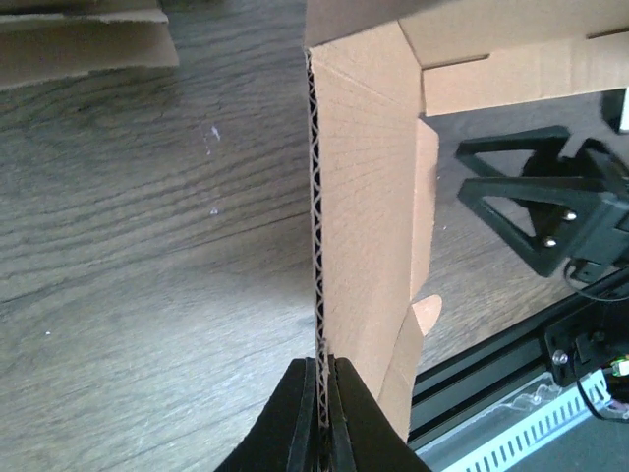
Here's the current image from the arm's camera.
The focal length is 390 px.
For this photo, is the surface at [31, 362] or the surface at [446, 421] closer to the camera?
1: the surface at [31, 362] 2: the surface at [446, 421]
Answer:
1
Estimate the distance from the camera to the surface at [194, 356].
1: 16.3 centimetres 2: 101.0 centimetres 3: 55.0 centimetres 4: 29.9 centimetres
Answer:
4
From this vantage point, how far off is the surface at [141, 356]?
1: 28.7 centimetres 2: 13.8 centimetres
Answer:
1
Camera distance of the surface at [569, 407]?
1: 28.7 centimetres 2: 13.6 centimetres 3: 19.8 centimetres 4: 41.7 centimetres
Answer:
4
